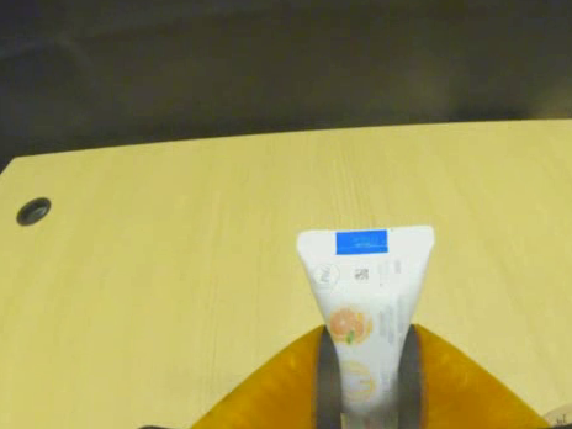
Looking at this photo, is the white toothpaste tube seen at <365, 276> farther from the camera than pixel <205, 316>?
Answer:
no
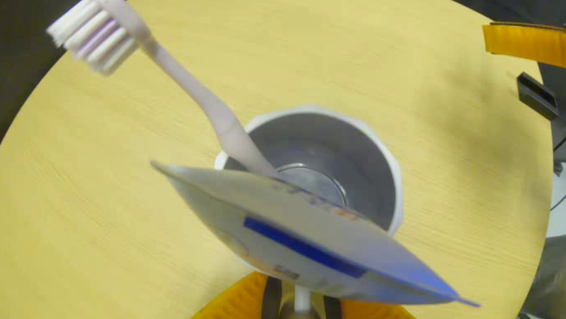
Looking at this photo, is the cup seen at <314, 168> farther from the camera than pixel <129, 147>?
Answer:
no
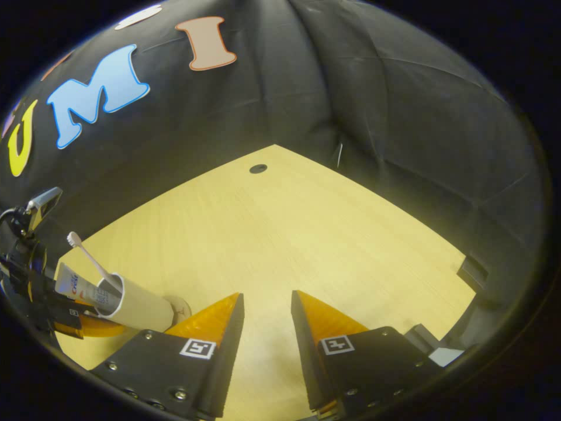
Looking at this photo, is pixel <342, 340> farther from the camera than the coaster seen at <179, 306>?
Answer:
no
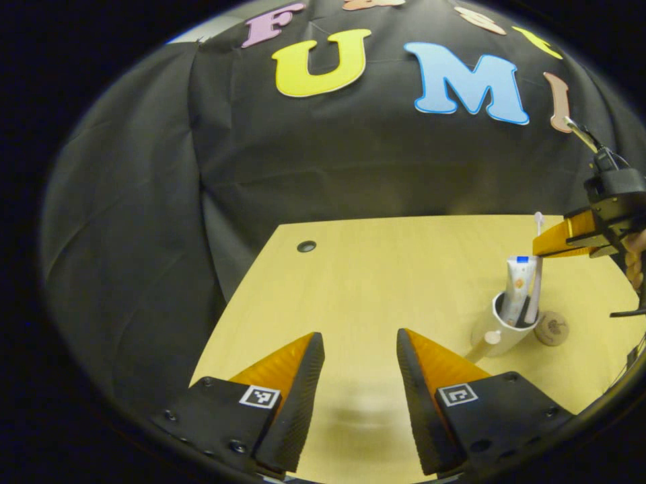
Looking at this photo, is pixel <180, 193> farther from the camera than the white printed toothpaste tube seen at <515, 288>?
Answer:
yes
